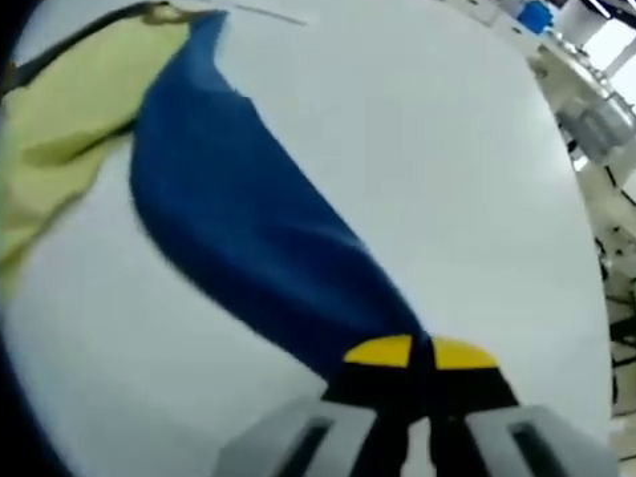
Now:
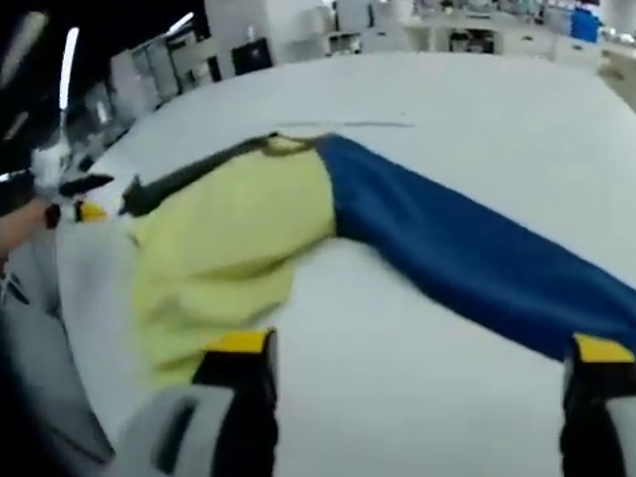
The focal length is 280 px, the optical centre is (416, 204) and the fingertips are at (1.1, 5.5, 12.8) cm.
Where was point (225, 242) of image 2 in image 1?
[65, 113]
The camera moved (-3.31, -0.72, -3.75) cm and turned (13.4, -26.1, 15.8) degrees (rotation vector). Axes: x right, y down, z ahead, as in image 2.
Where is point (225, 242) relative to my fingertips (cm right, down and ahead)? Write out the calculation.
Match in image 1: (65, 113)
Lens distortion: too large to triangulate
Depth by eye ≈ 22.3 cm
Right of the camera ≈ -18.6 cm
Down from the camera ≈ 3.6 cm
From the fingertips = (right, down, depth) - fingertips = (-18.6, 3.6, 22.3) - (1.1, 5.5, 12.8) = (-19.7, -1.9, 9.5) cm
Between the fingers? no
